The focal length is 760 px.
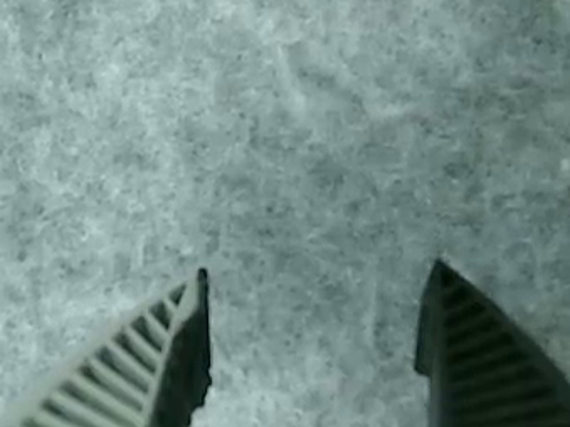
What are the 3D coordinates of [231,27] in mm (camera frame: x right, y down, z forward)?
(-9, -31, 125)

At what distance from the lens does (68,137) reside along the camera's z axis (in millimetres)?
129

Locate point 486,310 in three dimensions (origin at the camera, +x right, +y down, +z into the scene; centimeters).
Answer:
(2.9, 1.4, 10.9)

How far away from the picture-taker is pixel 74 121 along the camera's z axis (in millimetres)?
129

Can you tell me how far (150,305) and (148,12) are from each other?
0.049 metres

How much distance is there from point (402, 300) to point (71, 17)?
0.073 metres

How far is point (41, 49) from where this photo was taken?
0.420 feet

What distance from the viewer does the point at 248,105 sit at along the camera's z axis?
0.126 metres

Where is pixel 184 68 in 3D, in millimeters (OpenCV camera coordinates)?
(-17, -24, 126)

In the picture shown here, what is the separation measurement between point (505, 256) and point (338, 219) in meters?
0.028

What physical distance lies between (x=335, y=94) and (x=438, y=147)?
0.019 metres

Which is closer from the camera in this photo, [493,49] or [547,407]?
[547,407]

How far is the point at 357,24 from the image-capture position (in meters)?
0.124

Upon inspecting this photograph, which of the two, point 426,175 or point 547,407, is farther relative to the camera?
point 426,175

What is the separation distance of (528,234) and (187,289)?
0.056m

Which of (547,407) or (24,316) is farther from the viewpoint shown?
(24,316)

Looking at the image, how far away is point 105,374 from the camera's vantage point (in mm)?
99

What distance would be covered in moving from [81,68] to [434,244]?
66 millimetres

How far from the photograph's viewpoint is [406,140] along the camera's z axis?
12.4cm

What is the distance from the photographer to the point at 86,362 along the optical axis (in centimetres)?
10.1

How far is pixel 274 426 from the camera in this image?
13.0 centimetres
